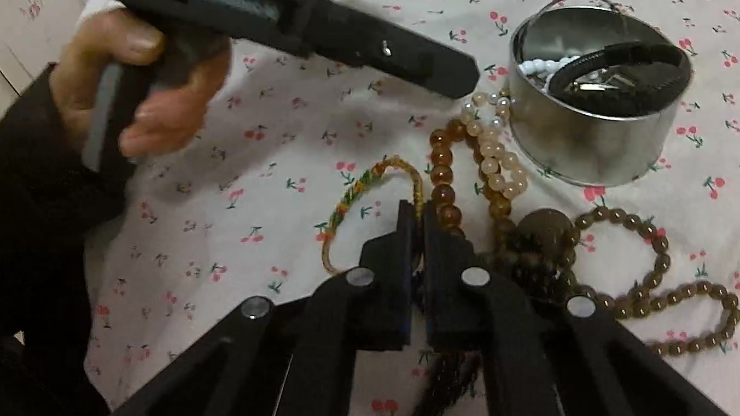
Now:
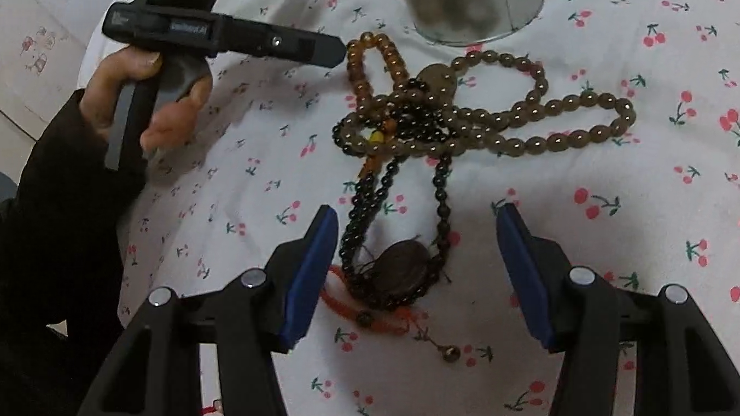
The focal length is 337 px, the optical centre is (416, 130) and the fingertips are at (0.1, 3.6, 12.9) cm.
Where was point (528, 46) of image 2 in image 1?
[653, 206]
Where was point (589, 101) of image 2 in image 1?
[704, 293]
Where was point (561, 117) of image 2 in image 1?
[678, 309]
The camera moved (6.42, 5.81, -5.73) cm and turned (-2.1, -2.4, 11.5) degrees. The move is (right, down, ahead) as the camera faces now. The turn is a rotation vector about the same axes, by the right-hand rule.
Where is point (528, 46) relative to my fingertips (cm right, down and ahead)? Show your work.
In image 1: (653, 206)
Lens distortion: too large to triangulate
Depth by eye ≈ 18.8 cm
Right of the camera ≈ 6.6 cm
Down from the camera ≈ -5.0 cm
Offset = (right, down, depth) − fingertips = (6.6, -5.0, 18.8) − (0.1, 3.6, 12.9) = (6.5, -8.6, 5.9) cm
Is that point where the fingertips would close? no
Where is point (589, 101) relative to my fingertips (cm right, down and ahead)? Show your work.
In image 1: (704, 293)
Lens distortion: too large to triangulate
Depth by eye ≈ 14.9 cm
Right of the camera ≈ 8.4 cm
Down from the camera ≈ -1.4 cm
Offset = (right, down, depth) − fingertips = (8.4, -1.4, 14.9) − (0.1, 3.6, 12.9) = (8.3, -5.0, 2.0) cm
Is that point where the fingertips would close? no
